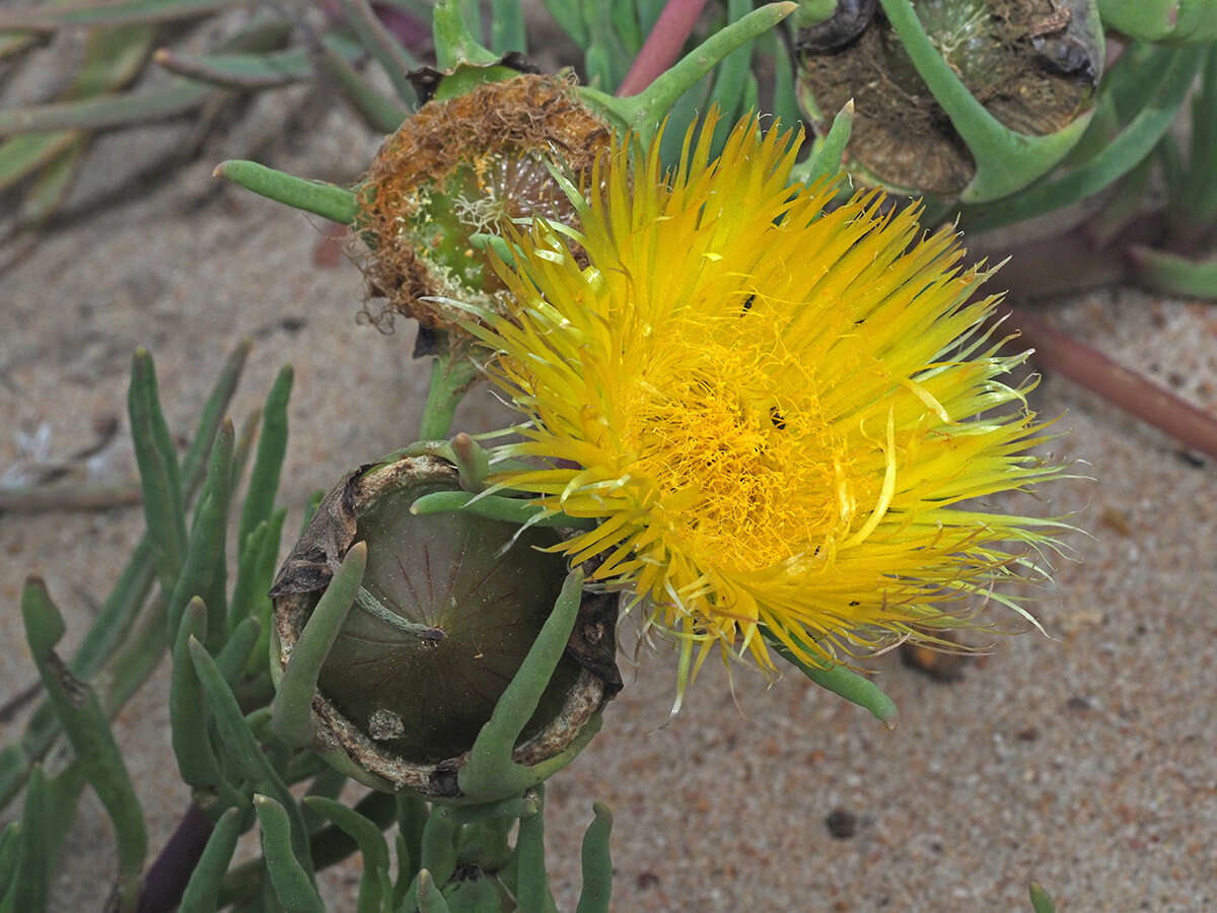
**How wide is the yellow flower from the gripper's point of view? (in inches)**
2.7 inches, roughly.

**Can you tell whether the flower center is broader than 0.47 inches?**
Yes.

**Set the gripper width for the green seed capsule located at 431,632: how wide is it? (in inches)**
Around 1.4 inches across.

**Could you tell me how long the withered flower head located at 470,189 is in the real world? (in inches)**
It's about 1.5 inches long.

